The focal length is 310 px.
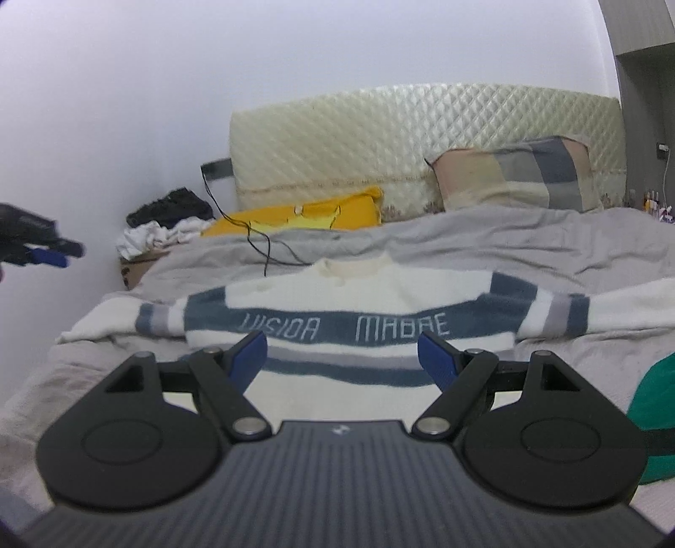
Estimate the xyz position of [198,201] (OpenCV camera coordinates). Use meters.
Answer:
(-0.669, -0.277, 1.318)

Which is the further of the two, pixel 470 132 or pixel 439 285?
pixel 470 132

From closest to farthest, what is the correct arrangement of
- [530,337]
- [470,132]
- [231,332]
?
[530,337]
[231,332]
[470,132]

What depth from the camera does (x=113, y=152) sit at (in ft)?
3.256

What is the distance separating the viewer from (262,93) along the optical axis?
116.5cm

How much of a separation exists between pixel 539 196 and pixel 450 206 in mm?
330

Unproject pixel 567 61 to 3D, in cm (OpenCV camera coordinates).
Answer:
(101.9, -90.9, 91.7)

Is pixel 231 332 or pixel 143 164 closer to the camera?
pixel 231 332

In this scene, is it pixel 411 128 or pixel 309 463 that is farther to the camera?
pixel 411 128

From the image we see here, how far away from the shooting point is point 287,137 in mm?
1147

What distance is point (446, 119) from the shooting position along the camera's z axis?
1.043 metres

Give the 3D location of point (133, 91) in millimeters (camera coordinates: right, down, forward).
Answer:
(-977, -795, 1050)

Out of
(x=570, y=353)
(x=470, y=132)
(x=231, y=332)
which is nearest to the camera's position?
(x=570, y=353)

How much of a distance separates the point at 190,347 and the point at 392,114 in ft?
3.392

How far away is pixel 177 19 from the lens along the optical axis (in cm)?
104.1

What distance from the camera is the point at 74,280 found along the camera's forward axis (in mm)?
808

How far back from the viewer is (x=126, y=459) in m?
0.038

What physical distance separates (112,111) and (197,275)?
3.053 feet

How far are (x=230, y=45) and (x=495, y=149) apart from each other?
47.54 inches

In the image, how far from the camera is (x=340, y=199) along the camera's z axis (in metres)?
1.114

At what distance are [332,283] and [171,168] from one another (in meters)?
1.198

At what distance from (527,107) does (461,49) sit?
35.8 centimetres

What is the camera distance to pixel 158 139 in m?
1.275
